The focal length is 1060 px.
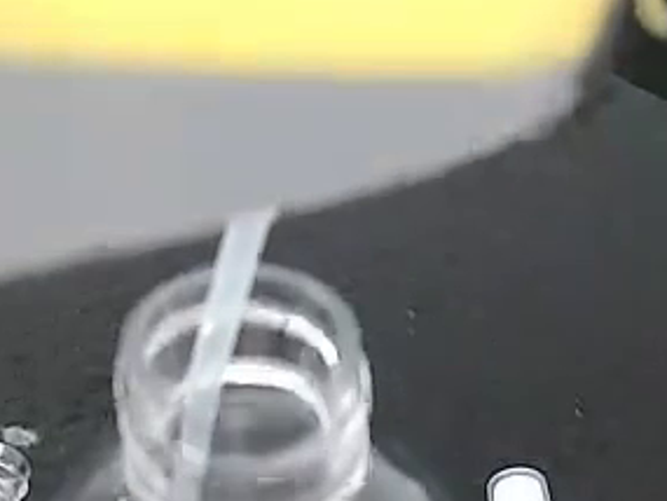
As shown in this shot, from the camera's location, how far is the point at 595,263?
0.388 meters

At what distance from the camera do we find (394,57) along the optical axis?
10.0 cm

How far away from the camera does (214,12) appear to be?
0.300ft

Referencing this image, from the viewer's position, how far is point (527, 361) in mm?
349

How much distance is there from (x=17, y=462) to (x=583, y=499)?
0.164 metres

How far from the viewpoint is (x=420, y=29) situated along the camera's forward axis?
98 millimetres

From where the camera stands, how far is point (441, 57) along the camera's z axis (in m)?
0.101

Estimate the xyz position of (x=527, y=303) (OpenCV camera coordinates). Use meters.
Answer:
(0.067, 0.018, 0.368)

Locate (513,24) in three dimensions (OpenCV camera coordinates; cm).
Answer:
(1.6, -2.0, 10.0)

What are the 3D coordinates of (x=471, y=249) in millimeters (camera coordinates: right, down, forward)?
(49, 0, 385)

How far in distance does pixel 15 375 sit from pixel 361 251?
0.418 ft

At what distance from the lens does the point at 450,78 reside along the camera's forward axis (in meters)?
0.104

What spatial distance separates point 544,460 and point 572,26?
23.6cm

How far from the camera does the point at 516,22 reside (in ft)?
0.330

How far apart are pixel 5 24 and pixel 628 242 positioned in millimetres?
341

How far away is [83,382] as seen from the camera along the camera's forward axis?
32.6cm
